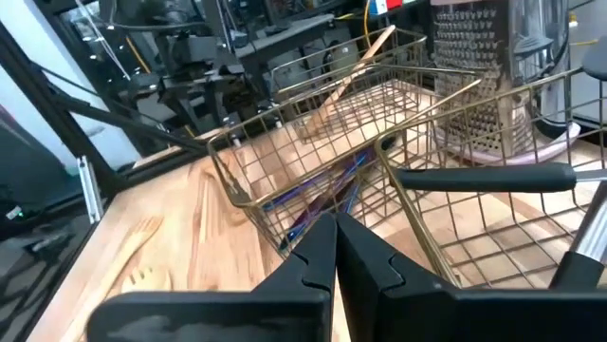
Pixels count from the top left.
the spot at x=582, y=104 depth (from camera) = 34 centimetres
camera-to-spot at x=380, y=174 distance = 44 centimetres
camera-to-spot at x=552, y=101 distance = 33 centimetres
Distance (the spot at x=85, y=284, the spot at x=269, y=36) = 103 centimetres
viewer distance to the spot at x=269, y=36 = 119 centimetres
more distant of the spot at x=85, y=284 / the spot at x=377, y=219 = The spot at x=85, y=284
